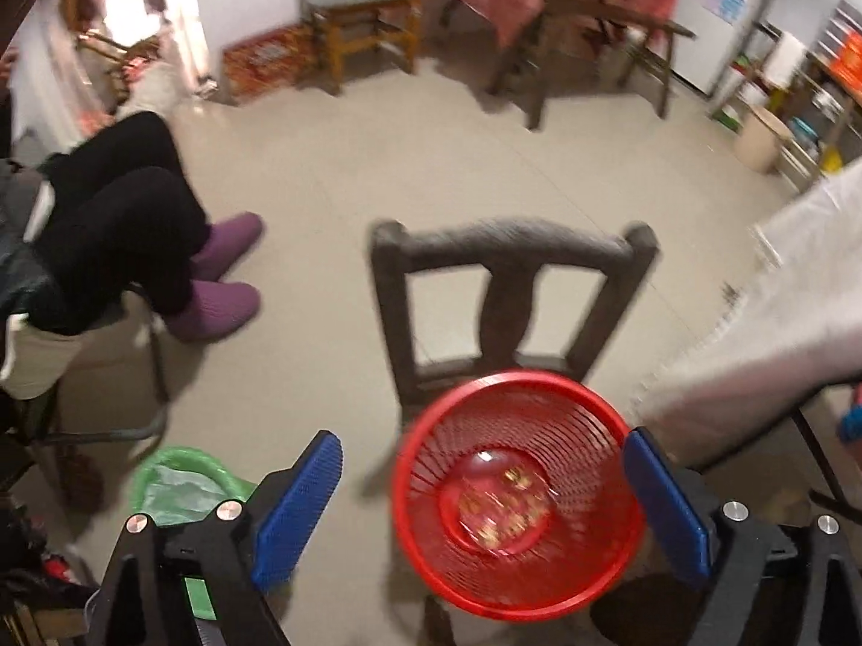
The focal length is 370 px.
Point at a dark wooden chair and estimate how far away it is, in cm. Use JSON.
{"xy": [513, 283], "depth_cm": 32.4}
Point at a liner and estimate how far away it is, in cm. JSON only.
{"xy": [181, 482], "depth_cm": 36.8}
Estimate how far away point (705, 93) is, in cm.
164.0
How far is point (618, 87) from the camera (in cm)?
146.3
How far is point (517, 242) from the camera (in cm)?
28.9
